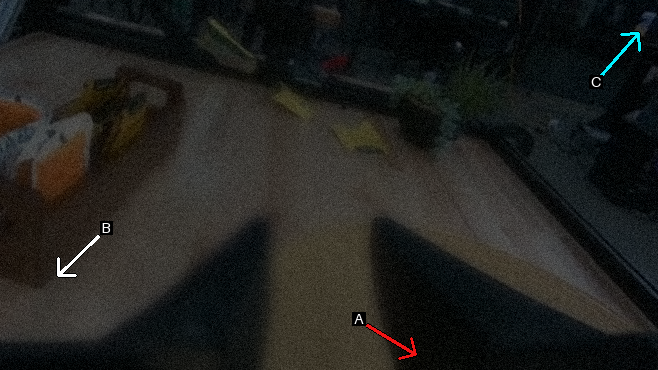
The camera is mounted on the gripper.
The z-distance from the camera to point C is 3.74 m.
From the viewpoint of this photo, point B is 0.28 m away.
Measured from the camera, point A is 0.08 m away.
